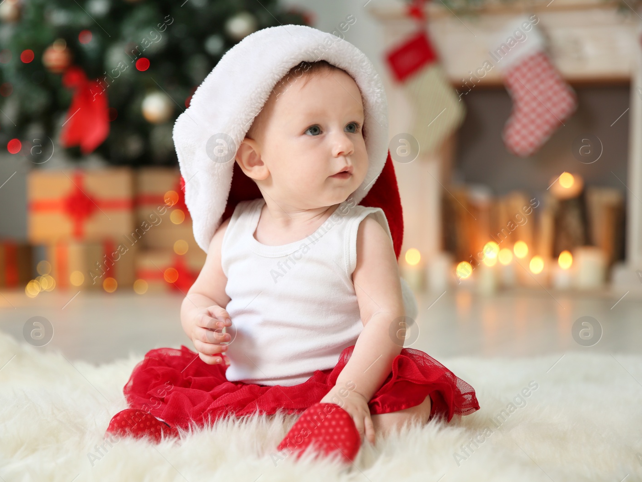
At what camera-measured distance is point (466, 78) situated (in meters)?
2.73

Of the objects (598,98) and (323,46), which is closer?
(323,46)

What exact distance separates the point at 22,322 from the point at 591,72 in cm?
224

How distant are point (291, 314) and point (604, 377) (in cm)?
62

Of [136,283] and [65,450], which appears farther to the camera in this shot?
[136,283]

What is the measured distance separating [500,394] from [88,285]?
6.25ft

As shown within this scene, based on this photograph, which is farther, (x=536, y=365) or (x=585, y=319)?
(x=585, y=319)

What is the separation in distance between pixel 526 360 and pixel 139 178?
5.72 ft

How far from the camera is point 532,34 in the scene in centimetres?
256

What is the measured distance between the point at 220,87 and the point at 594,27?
7.15ft

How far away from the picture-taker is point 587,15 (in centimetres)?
256

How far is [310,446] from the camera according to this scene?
668 mm

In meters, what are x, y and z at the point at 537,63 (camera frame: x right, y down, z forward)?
(0.85, -0.69, 2.58)

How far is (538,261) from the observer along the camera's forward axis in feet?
8.84

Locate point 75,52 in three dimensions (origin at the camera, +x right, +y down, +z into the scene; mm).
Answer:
(-882, -677, 2347)

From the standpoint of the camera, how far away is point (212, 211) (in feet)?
3.14

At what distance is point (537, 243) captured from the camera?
2.80 metres

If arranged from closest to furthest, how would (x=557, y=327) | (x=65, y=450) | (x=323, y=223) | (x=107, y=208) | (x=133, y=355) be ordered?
(x=65, y=450) → (x=323, y=223) → (x=133, y=355) → (x=557, y=327) → (x=107, y=208)

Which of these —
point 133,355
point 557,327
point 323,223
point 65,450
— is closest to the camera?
point 65,450

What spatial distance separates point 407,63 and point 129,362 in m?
1.94

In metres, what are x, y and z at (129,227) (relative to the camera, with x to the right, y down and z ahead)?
(-0.73, -0.05, 2.51)

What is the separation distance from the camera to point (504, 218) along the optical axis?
2.79 meters

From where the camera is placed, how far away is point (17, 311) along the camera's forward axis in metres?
2.03
